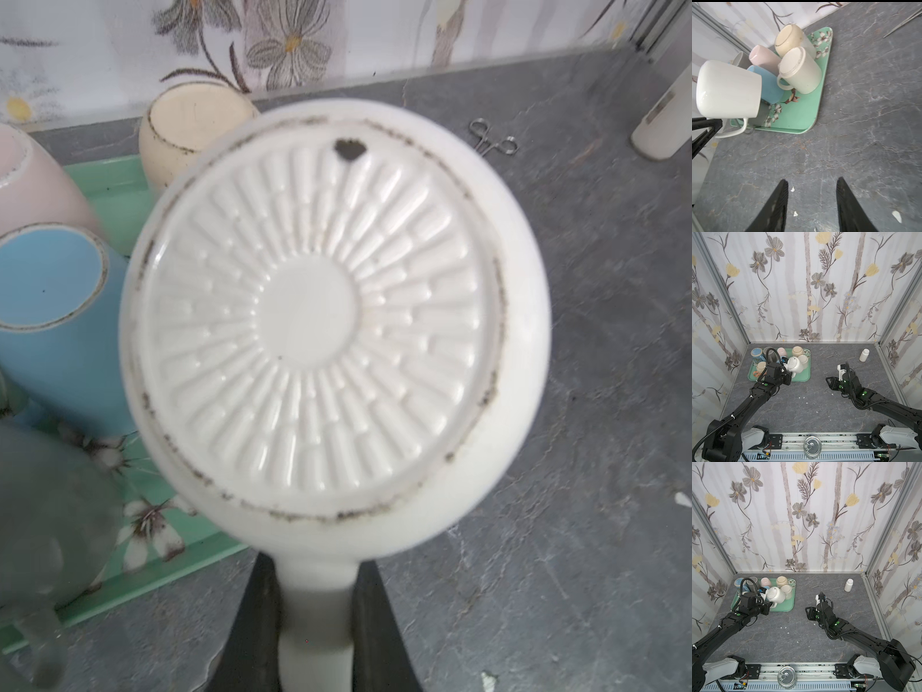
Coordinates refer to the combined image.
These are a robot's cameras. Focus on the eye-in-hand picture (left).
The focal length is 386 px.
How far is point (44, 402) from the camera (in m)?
0.202
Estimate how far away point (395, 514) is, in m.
0.066
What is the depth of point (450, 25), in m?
0.491
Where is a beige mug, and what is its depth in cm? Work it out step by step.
Location: (185, 129)
Edge pixels: (141, 160), (231, 86)
Apparent span = sqrt((231 - 141)**2 + (160 - 86)**2) = 117 px
Actual span ~ 7.7 cm
Distance from the camera = focal length * actual span / apparent span = 386 * 7.7 / 117 = 25.4 cm
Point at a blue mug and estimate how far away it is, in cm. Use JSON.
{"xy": [41, 281], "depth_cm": 17.0}
